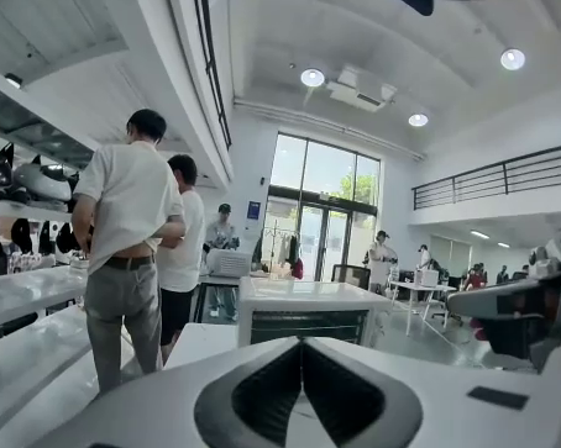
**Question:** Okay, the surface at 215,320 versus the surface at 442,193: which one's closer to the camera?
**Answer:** Pretty sure it's the surface at 215,320.

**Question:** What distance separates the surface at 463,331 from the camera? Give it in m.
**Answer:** I'd say 2.04 m.

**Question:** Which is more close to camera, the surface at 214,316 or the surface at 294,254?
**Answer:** It looks like the surface at 214,316 is nearer.

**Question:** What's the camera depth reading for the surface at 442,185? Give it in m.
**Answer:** 4.21 m.

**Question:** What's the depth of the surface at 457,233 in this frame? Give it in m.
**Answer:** The depth is 4.61 m.

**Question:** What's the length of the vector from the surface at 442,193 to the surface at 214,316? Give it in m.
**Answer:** Best guess: 6.25 m.

